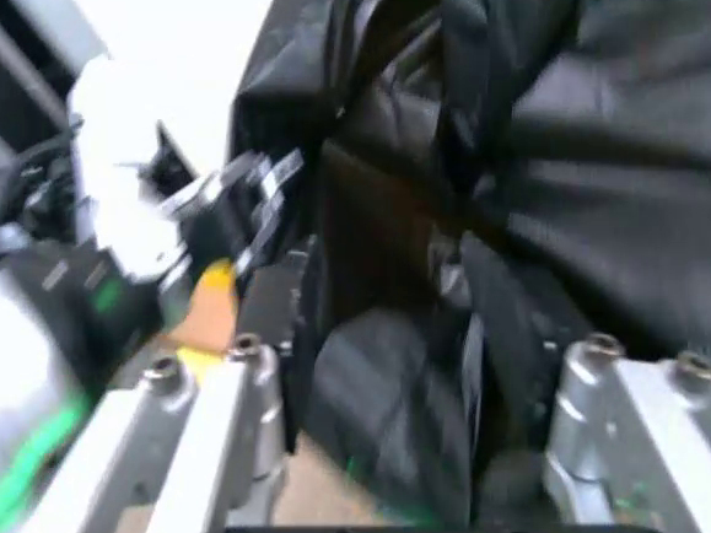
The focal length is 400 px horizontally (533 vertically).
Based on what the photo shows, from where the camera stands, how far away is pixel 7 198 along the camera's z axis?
74.6 centimetres

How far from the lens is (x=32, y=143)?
3.008 ft

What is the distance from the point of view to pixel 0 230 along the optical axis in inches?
23.34

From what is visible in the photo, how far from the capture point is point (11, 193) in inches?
29.98
